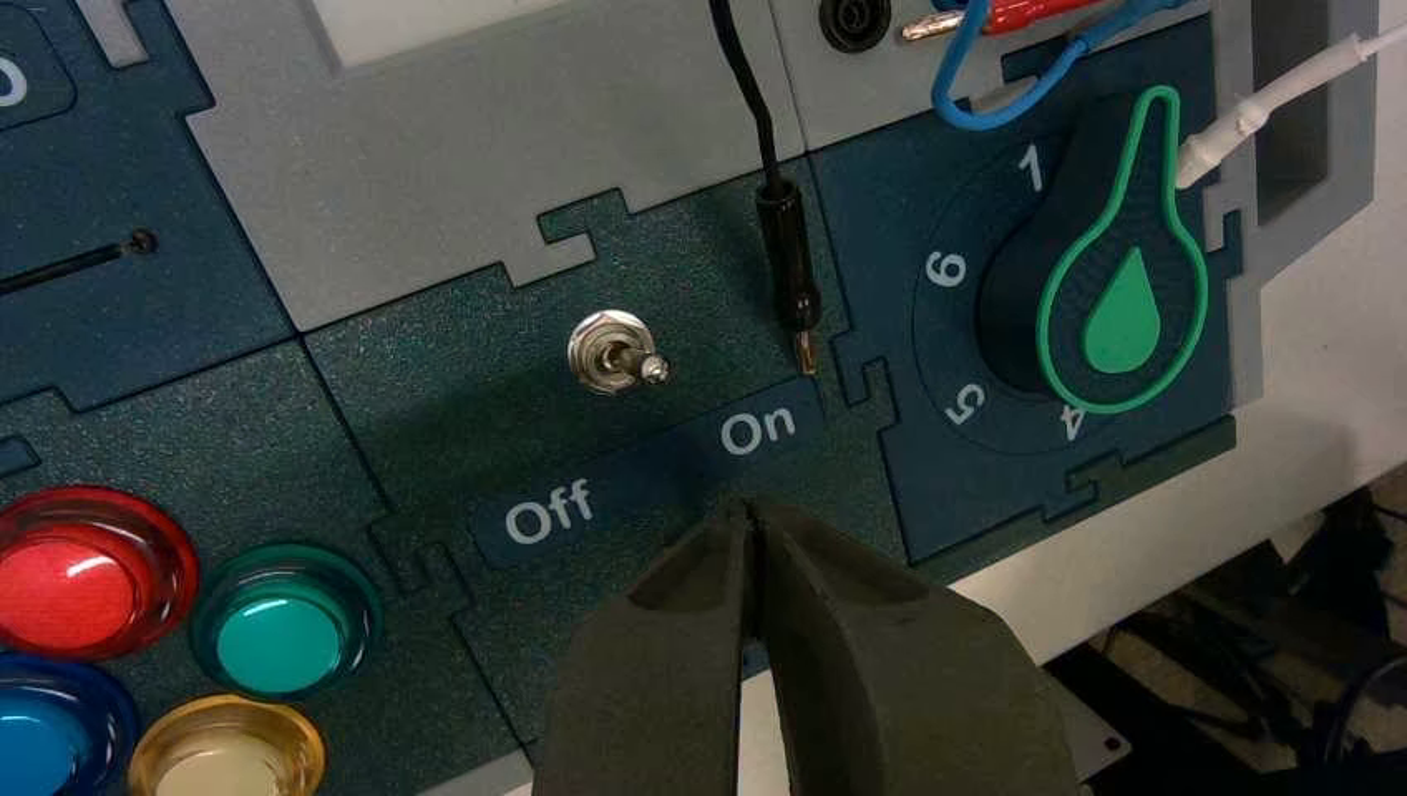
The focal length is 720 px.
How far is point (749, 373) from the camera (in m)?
0.150
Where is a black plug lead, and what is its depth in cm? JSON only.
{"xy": [793, 282], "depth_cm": 13.0}
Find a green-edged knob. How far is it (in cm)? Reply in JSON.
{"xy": [1115, 266], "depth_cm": 14.4}
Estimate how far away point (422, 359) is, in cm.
13.2
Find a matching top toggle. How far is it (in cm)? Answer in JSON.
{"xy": [616, 354], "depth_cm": 14.0}
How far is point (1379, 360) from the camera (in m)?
0.328
